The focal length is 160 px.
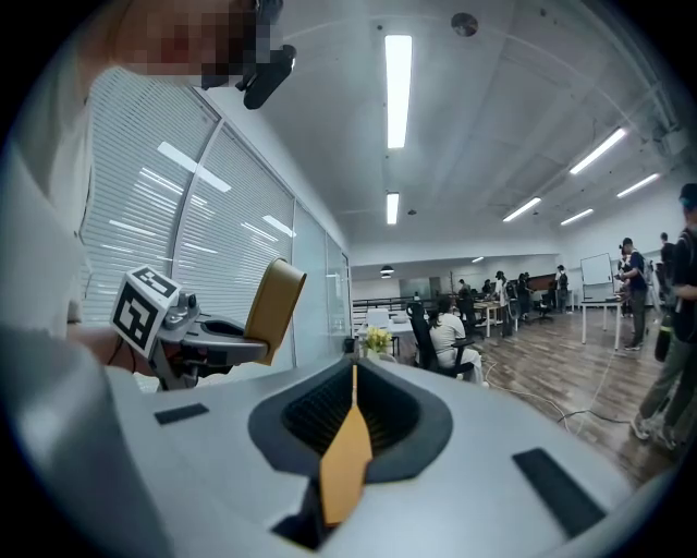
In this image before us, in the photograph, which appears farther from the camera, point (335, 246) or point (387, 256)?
point (387, 256)

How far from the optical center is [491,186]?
3.09 metres

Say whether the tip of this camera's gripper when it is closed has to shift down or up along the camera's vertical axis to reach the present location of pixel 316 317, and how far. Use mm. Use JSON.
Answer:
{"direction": "down", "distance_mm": 497}

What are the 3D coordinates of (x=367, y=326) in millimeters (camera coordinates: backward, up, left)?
(-2453, -747, -223)

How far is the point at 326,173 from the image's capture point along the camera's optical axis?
115.79 inches

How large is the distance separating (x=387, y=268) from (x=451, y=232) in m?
2.28

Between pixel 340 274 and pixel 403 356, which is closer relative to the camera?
pixel 403 356

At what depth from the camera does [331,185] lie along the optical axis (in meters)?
3.31

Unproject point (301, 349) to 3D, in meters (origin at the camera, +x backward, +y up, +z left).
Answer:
(-1.676, -0.787, 0.571)

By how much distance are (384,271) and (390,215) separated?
2.31m

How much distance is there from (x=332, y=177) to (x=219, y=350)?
3.62 m

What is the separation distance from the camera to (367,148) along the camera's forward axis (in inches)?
95.34

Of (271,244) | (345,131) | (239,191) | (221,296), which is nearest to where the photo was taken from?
(221,296)

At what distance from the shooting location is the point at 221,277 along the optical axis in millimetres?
847

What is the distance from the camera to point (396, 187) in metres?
3.51

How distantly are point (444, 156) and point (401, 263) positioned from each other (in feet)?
9.71

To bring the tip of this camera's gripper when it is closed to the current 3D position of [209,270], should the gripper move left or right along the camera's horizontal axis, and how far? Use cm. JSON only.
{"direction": "left", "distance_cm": 81.2}

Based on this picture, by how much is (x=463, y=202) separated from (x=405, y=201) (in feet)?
5.61

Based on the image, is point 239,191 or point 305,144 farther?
point 305,144

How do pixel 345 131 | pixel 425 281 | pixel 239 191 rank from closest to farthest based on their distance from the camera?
pixel 239 191, pixel 345 131, pixel 425 281

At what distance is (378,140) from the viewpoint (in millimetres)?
2244

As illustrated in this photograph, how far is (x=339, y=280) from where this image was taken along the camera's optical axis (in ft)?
11.89

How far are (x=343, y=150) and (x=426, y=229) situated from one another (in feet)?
10.60

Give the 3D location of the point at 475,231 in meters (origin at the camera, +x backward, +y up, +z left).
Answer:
(-4.240, 1.411, -3.733)

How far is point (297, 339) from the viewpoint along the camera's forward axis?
5.377 feet

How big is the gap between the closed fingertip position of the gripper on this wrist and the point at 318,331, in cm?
228.6

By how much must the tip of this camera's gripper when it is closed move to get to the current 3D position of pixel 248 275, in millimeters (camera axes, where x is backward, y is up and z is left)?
(-973, 72, 753)
